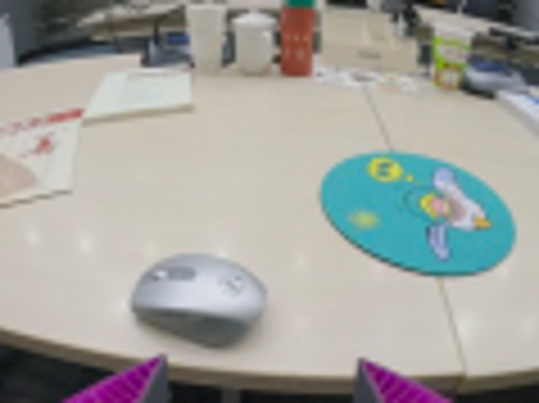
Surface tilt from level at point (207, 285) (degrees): 5
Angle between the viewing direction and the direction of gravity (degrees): 55
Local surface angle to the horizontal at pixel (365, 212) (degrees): 0
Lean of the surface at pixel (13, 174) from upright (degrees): 89
